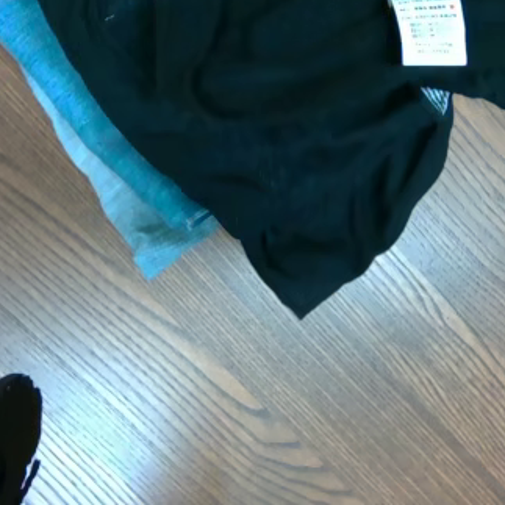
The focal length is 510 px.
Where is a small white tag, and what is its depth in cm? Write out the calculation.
Location: (429, 7)
Endpoints: (401, 31), (463, 24)
Apparent size = sqrt((463 - 401)**2 + (31 - 24)**2) = 62 px
Real size ~ 2.4 cm
Distance = focal length * real size / apparent size = 510 * 2.4 / 62 = 19.7 cm
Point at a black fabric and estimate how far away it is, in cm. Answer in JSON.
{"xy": [247, 80], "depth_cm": 20.4}
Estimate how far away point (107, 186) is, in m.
0.32
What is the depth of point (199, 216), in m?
0.31
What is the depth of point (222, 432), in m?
0.40
